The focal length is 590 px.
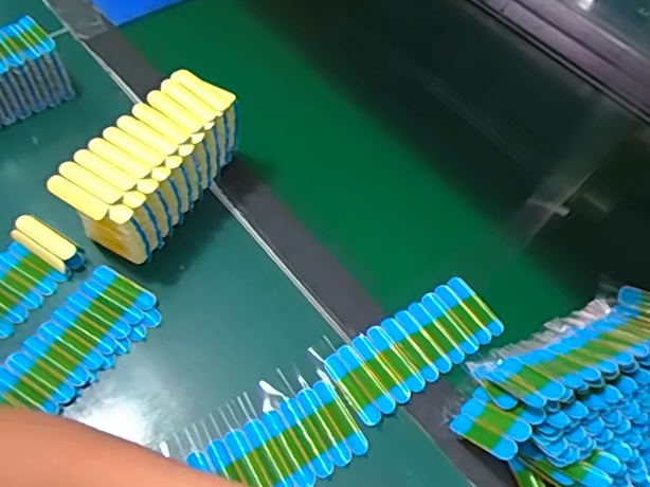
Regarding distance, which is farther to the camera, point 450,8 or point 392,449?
point 450,8

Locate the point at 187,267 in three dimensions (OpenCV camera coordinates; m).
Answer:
(-0.118, 0.021, 0.513)

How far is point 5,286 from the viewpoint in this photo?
1.625 ft

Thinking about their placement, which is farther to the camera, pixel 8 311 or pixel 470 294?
pixel 470 294

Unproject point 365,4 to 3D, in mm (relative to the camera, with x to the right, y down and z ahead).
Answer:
(68, -397, 987)

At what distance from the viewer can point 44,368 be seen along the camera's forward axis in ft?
1.49

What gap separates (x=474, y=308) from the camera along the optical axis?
520mm

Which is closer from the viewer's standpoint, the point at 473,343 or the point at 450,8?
the point at 473,343

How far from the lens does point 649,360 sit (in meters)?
0.43

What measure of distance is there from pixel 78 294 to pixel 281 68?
651 millimetres

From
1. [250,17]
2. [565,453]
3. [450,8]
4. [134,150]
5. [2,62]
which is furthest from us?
[450,8]

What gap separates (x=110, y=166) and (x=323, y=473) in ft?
0.95

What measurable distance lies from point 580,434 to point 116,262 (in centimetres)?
39.3

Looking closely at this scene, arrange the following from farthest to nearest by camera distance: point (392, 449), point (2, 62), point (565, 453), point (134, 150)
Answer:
point (2, 62) > point (134, 150) > point (392, 449) > point (565, 453)

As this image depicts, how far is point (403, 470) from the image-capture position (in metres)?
0.43

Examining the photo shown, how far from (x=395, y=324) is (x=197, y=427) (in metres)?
0.17

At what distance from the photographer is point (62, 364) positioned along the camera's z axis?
0.46 meters

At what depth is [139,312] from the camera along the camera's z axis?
1.598 feet

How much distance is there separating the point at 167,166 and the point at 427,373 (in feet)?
0.87

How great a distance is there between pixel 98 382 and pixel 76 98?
309 millimetres

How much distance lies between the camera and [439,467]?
0.43 meters

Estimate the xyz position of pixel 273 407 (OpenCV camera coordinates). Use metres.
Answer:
(-0.039, 0.126, 0.456)

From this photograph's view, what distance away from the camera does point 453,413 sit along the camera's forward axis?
1.479 feet
